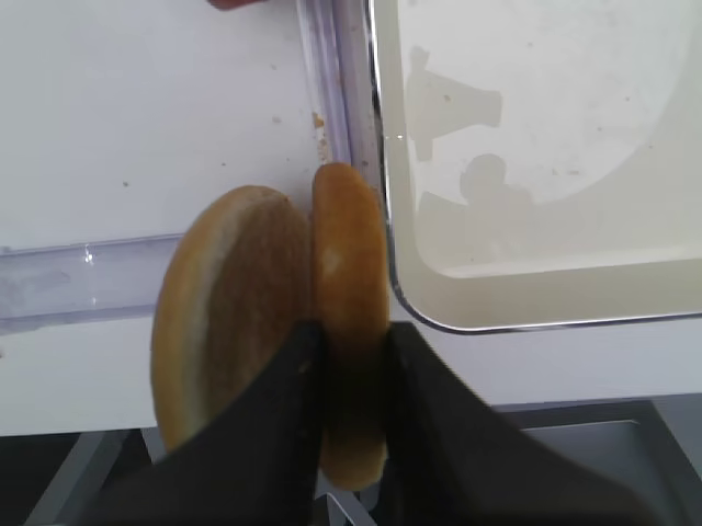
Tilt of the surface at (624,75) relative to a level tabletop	1°
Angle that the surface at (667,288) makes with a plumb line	17°
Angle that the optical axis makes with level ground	61°
